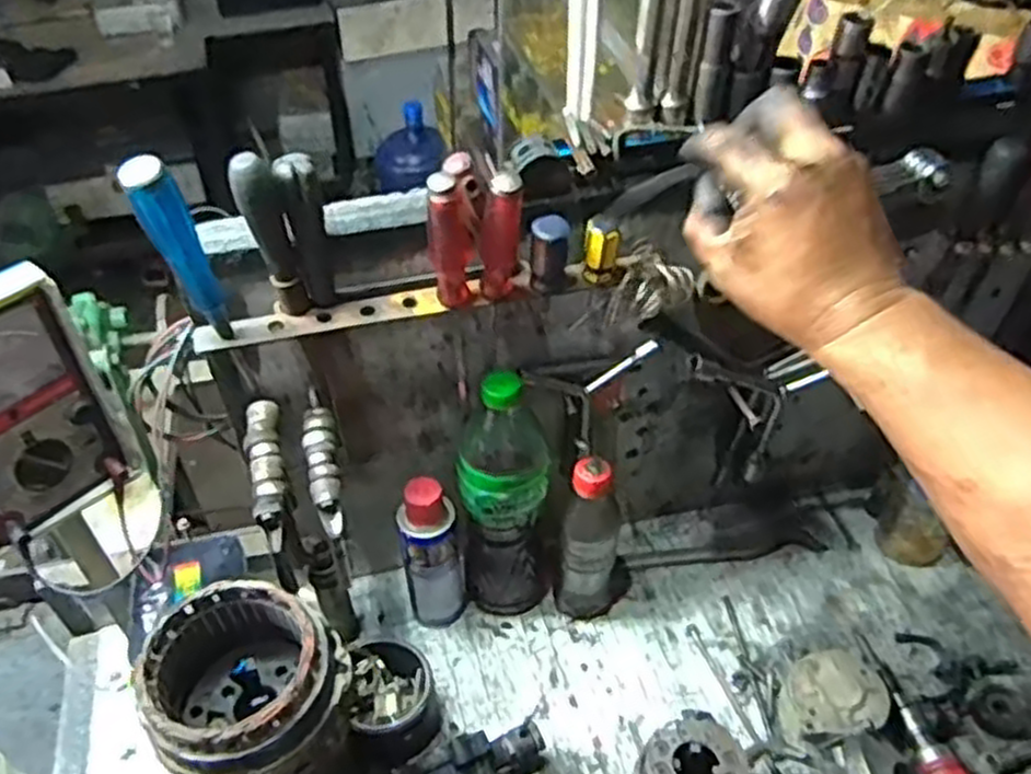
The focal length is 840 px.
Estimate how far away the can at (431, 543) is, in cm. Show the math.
Endpoints: (419, 476), (445, 626)
Actual size ≈ 13.8 cm
Apparent size = √((445 − 419)² + (626 − 476)²) = 152 px
Depth = focal length × actual size ÷ apparent size = 840 × 13.8 ÷ 152 = 76.3 cm
